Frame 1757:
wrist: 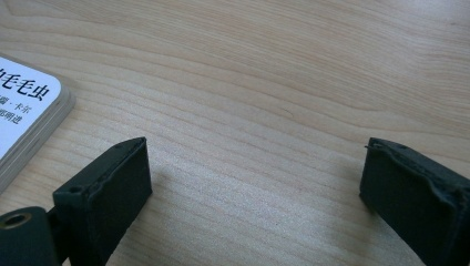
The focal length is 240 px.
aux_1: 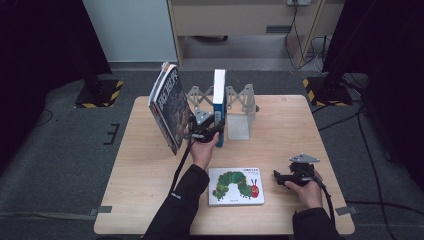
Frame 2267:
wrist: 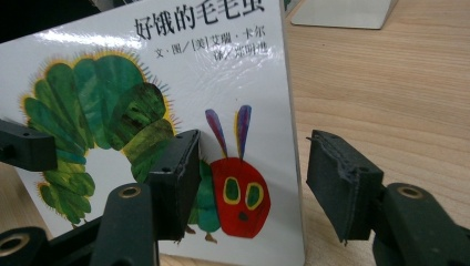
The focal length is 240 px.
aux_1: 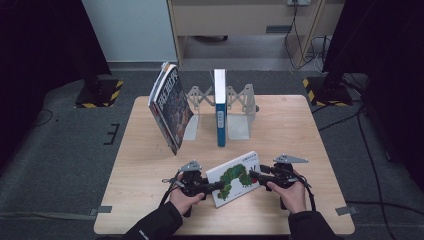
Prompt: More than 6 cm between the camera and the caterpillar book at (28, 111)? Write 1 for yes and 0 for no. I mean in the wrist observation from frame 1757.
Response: 1

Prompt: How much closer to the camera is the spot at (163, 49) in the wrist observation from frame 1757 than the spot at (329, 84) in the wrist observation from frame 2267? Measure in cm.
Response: 4.4 cm

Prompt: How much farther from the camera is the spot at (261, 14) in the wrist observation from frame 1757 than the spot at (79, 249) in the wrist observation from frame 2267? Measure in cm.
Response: 8.6 cm

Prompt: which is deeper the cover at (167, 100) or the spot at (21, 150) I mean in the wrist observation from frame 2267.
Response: The spot at (21, 150)

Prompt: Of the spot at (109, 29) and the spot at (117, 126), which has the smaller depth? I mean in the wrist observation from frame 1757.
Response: The spot at (117, 126)

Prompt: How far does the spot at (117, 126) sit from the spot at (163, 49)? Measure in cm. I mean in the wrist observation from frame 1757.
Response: 5.2 cm

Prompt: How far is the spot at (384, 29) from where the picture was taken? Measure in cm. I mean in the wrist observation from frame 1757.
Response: 14.2 cm

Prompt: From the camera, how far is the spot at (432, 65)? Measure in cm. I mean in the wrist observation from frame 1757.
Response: 12.9 cm

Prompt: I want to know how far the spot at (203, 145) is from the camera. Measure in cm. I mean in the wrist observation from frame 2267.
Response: 9.6 cm

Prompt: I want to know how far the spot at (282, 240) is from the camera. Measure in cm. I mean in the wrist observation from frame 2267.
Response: 9.4 cm

